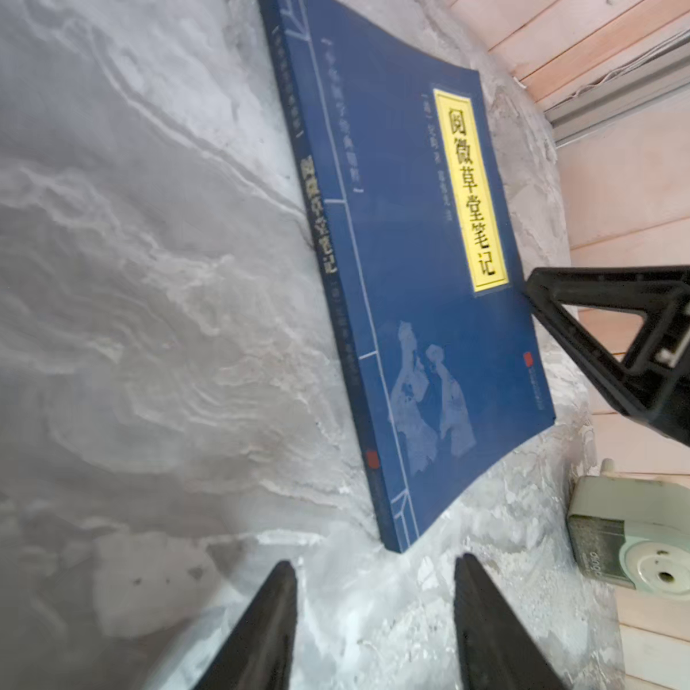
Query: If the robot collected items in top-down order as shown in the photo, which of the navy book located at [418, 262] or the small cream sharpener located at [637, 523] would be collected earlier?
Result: The navy book
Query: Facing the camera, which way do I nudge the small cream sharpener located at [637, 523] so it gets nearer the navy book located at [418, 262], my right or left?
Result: Right
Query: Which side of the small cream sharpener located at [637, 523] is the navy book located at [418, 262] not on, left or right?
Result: Right
